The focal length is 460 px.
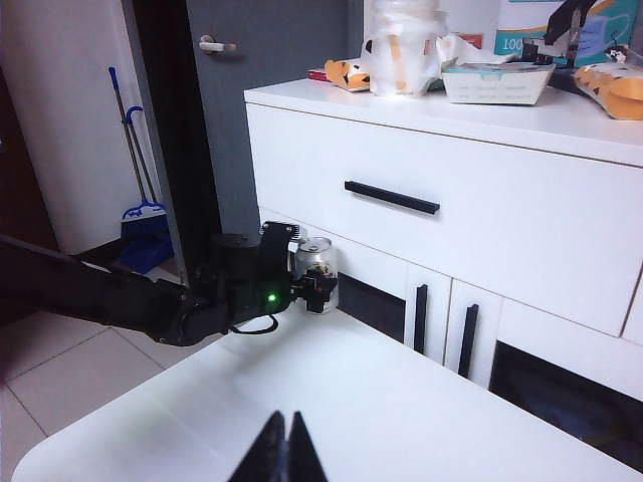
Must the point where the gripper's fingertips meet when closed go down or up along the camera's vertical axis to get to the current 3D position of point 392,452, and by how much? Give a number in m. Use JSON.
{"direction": "down", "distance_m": 0.201}

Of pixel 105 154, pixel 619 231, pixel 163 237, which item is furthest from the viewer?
pixel 163 237

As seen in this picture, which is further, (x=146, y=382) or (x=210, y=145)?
(x=210, y=145)

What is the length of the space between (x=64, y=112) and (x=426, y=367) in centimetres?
200.9

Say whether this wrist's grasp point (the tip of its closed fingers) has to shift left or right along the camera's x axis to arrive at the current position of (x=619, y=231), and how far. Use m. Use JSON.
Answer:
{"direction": "right", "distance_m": 0.300}

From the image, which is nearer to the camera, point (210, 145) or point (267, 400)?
point (267, 400)

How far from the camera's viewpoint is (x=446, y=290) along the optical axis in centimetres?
63.4

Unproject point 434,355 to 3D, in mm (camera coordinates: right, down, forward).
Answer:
(164, 178, 699)

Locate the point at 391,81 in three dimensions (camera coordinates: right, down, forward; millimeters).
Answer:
(89, -220, 639)

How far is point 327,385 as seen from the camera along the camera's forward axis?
60.4cm

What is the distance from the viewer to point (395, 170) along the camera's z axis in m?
0.612

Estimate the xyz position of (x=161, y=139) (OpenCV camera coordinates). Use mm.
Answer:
(-611, -370, 1687)

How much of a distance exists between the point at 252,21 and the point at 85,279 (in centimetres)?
122.0

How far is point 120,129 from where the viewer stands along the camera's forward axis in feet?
7.232

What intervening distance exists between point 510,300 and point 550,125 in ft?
0.705

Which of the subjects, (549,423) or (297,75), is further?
(297,75)

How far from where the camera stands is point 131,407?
0.580 m

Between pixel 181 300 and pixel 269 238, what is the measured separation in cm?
14.8

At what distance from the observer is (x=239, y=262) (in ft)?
1.870

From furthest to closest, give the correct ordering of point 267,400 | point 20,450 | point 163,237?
1. point 163,237
2. point 20,450
3. point 267,400

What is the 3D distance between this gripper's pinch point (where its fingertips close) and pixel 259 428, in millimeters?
493

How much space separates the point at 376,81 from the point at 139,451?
22.15 inches

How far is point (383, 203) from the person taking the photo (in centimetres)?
64.8

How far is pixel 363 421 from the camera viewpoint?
0.552m

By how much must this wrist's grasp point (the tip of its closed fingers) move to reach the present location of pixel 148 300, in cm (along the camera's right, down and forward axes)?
(-17.8, 2.7, 38.2)

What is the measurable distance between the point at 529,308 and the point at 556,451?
15.9cm

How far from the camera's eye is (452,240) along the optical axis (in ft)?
1.951
